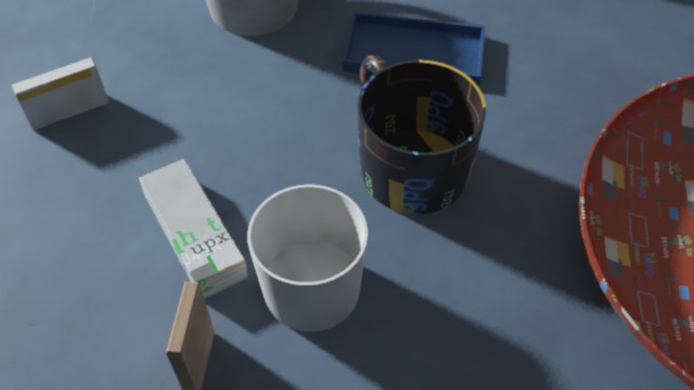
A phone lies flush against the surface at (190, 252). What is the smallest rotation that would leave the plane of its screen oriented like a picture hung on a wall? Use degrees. roughly 90 degrees
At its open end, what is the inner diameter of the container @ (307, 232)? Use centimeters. roughly 5.8 cm
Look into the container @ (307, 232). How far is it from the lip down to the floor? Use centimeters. roughly 4.9 cm
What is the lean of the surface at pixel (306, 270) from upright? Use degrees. roughly 90 degrees
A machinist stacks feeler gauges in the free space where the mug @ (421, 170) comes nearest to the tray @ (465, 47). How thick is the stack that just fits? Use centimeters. roughly 3.3 cm
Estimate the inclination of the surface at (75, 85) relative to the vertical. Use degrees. roughly 0 degrees
